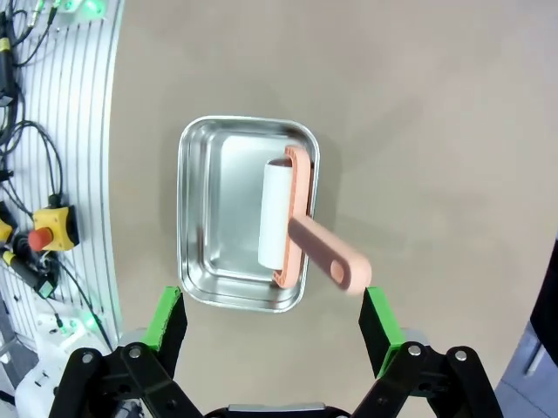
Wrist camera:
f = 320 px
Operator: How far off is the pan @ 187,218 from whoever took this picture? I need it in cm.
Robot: 31 cm
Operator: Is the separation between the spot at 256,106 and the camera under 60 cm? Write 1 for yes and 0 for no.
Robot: 1
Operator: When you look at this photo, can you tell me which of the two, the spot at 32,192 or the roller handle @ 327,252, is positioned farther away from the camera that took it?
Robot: the spot at 32,192
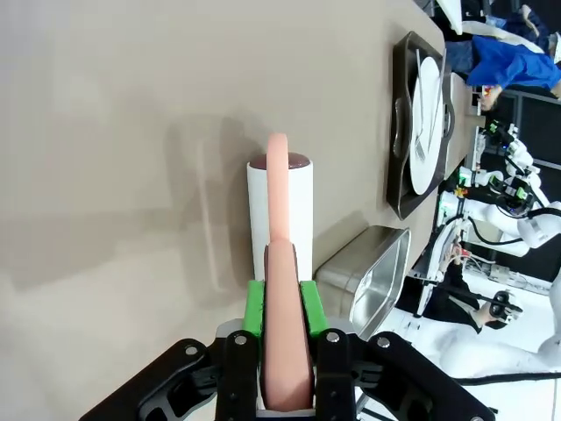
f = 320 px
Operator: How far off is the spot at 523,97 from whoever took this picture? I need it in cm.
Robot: 299 cm
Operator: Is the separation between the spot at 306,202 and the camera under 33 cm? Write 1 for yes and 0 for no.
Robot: 1
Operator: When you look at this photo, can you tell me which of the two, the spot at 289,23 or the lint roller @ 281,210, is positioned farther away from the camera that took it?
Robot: the spot at 289,23
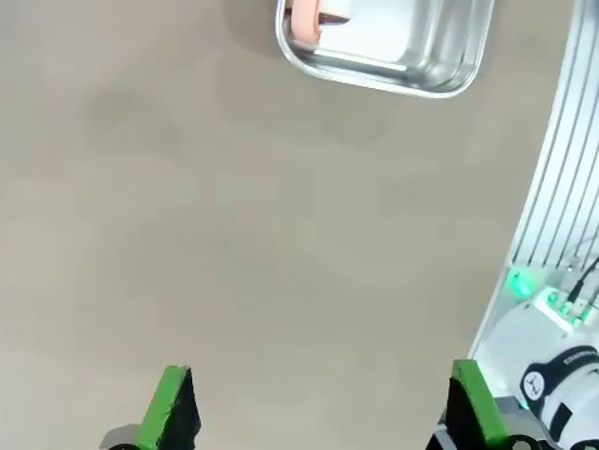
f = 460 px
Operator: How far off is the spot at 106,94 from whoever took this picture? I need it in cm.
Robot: 27 cm
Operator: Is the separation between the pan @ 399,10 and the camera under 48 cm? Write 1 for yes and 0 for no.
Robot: 1
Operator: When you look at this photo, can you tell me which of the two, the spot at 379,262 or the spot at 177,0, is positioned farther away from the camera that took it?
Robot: the spot at 379,262
